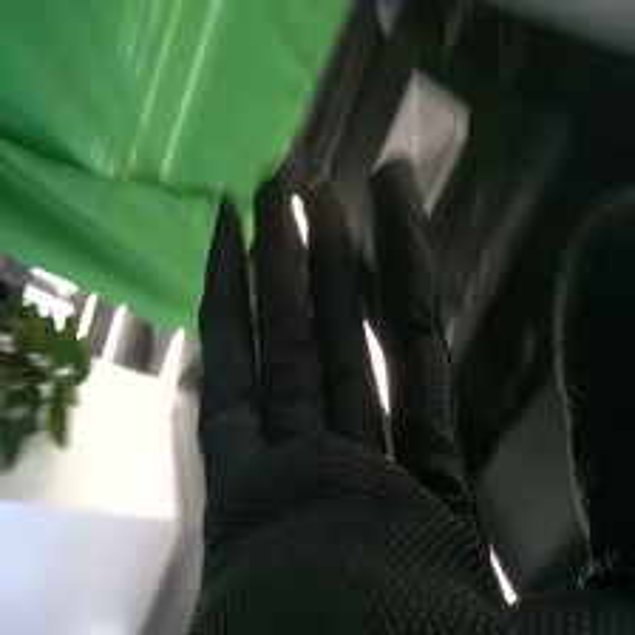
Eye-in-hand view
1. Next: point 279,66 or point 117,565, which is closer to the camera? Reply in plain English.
Looking at point 279,66 and point 117,565, what sits nearer the lens is point 279,66.
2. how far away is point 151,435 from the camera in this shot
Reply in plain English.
The estimated depth of point 151,435 from the camera is 244.9cm.
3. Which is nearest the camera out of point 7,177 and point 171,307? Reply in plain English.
Of point 7,177 and point 171,307, the shallower in depth is point 7,177.
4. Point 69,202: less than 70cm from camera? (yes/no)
no
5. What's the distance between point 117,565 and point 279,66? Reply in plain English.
distance from point 117,565 to point 279,66 is roughly 206.4cm
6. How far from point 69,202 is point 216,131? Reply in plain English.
The distance of point 216,131 from point 69,202 is about 49.3cm.
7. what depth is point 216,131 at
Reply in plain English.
From the viewpoint of this photo, point 216,131 is 114.8cm away.
